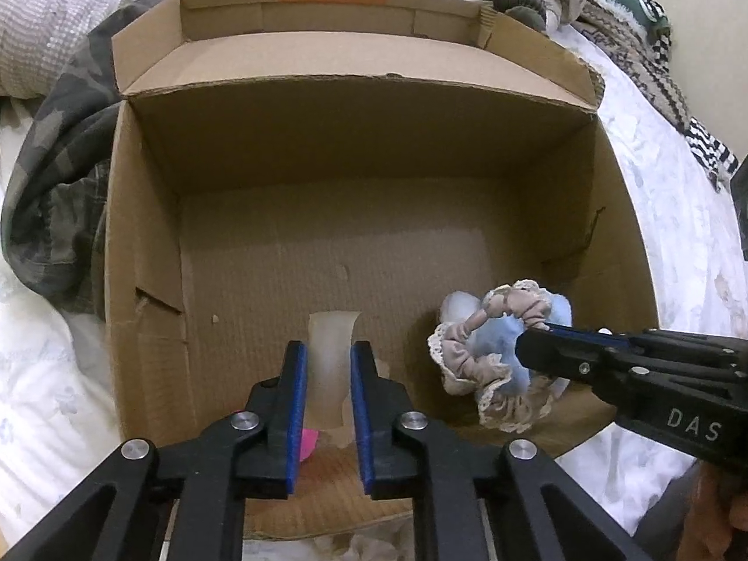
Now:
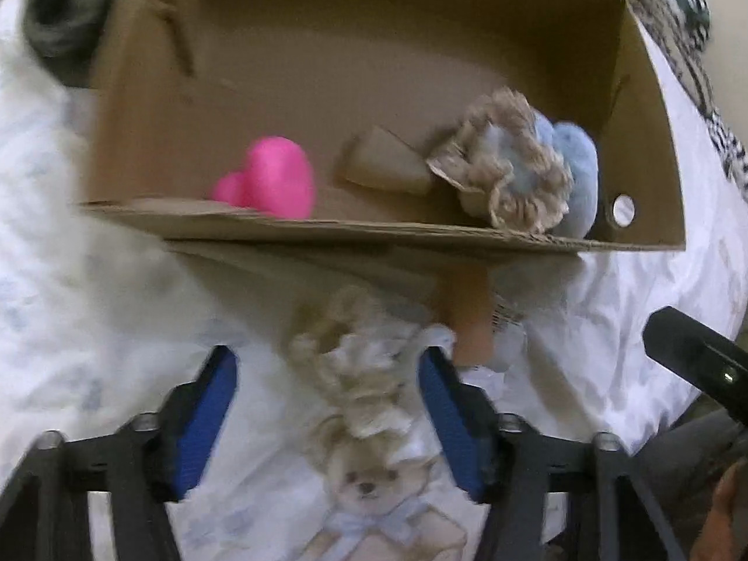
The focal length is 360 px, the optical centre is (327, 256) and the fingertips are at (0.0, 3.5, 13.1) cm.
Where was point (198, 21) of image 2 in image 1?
[174, 263]
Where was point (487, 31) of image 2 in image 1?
[458, 178]
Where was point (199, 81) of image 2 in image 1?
[191, 322]
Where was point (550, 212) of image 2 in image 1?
[537, 407]
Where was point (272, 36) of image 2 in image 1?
[248, 256]
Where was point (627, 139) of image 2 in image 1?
[602, 274]
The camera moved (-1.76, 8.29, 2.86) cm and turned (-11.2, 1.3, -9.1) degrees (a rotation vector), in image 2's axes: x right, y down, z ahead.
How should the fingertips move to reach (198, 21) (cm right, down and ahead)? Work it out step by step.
Same point in image 1: (174, 263)
Lens distortion: too large to triangulate
Depth ≈ 16.6 cm
Right of the camera ≈ -7.5 cm
Down from the camera ≈ -13.6 cm
Offset = (right, down, depth) − fingertips = (-7.5, -13.6, 16.6) − (0.0, 3.5, 13.1) = (-7.5, -17.1, 3.5) cm
Is that point where the fingertips would close? no
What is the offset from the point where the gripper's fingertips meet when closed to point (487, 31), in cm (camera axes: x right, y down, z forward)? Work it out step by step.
Same point in image 1: (458, 178)
Lens distortion: too large to triangulate
Depth ≈ 21.9 cm
Right of the camera ≈ 12.4 cm
Down from the camera ≈ -17.4 cm
Offset = (right, down, depth) − fingertips = (12.4, -17.4, 21.9) − (0.0, 3.5, 13.1) = (12.4, -20.9, 8.8) cm
Is that point where the fingertips would close? no
